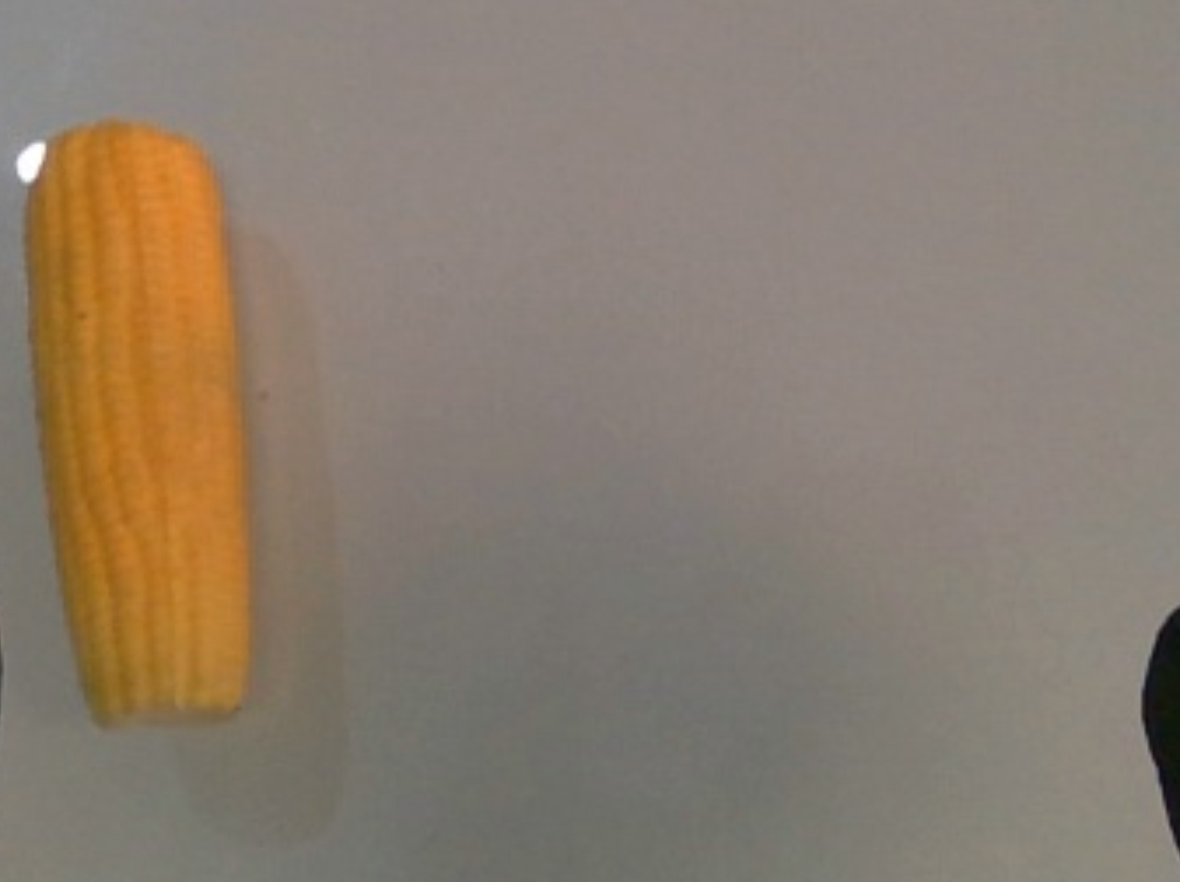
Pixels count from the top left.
Please estimate the real-world length of the corn, taking its longest visible dimension.
5.9 in
Is the breadth of the corn smaller than 0.8 in? True or false?
false
